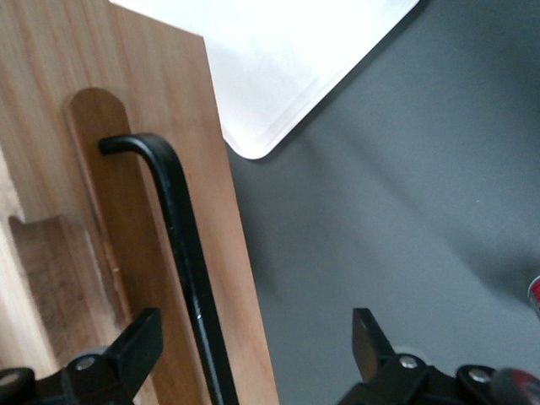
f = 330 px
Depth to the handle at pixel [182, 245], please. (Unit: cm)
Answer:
roughly 12.3cm
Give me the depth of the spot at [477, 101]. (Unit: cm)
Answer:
roughly 29.7cm
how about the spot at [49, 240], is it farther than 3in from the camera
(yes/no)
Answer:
yes
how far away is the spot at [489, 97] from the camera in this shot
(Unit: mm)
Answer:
roughly 292mm
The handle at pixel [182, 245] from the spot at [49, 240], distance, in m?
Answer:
roughly 0.047m
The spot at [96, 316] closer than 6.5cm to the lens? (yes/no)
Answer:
no
